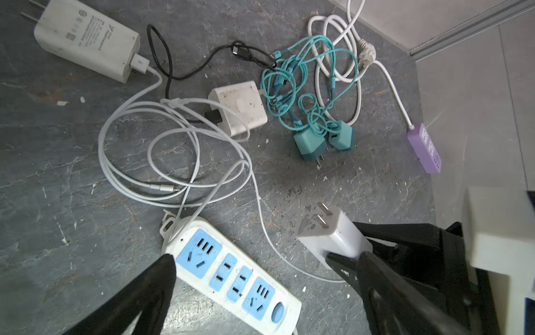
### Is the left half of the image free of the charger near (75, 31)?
No

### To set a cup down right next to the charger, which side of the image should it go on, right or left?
Left

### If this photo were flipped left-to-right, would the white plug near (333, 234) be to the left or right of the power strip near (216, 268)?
Left

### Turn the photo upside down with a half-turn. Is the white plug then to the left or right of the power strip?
Left

